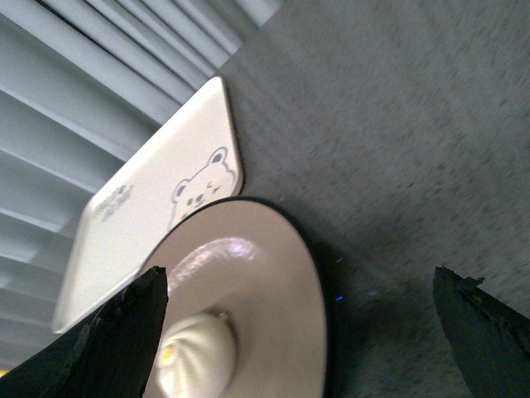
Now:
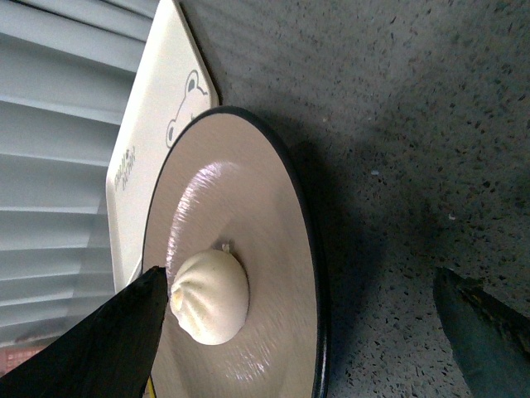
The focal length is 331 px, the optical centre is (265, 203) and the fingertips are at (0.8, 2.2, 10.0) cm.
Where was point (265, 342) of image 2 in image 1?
out of view
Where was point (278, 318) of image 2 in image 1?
[264, 393]
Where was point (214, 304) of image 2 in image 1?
[204, 368]
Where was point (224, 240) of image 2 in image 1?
[220, 308]
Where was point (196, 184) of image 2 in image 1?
[204, 252]
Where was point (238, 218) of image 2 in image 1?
[242, 292]
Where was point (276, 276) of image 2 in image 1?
[271, 353]
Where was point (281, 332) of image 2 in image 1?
out of view
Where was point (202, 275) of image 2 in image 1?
[200, 337]
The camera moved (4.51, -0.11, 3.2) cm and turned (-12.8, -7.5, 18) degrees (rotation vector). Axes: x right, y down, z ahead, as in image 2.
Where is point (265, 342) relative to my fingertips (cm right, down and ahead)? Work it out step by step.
In image 1: out of view, so can't triangulate
Depth: about 19.1 cm
Right of the camera = (x - centre x) * depth / focal length = (265 - 265) * 19.1 / 331 = 0.0 cm
Down from the camera = (y - centre y) * depth / focal length = (342 - 203) * 19.1 / 331 = 8.0 cm
From the fingertips = (right, down, depth) - fingertips = (0.0, 8.0, 19.1) - (0.8, 2.2, 10.0) = (-0.8, 5.8, 9.1) cm
Is that point where the fingertips would close? no
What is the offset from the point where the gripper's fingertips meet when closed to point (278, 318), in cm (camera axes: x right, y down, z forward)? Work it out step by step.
In image 1: (264, 393)
Lens distortion: small
Without the rotation = (264, 393) rotated by (12.8, 7.5, -18) degrees = (349, 293)
Disparity in x = 349 - 278 = 71 px
Pixels from centre = 349 - 265 = 84 px
Depth = (focal length * move right - pixels from centre * move ahead) / disparity = (331 * 4.51 - 84 * 3.2) / 71 = (1492.81 - 268.8) / 71 = 1224.01 / 71 = 17.2 cm
Right of the camera = (x - centre x) * depth / focal length = (278 - 265) * 17.2 / 331 = 0.7 cm
Down from the camera = (y - centre y) * depth / focal length = (318 - 203) * 17.2 / 331 = 6.0 cm
From the fingertips = (right, down, depth) - fingertips = (0.7, 6.0, 17.2) - (0.8, 2.2, 10.0) = (-0.1, 3.8, 7.2) cm
Is that point where the fingertips would close? no
